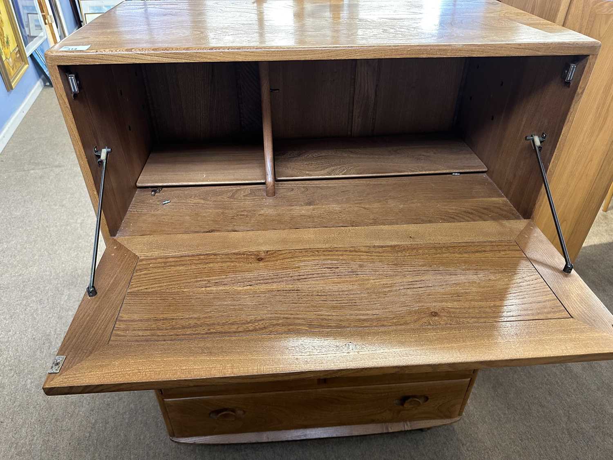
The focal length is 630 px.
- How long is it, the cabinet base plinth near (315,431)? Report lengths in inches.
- around 28.8 in
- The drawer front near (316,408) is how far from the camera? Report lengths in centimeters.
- Maybe 150.5 cm.
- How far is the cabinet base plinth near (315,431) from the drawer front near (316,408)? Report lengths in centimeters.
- About 12.6 cm.
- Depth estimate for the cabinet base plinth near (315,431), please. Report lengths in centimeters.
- The cabinet base plinth near (315,431) sits about 159.6 cm away.
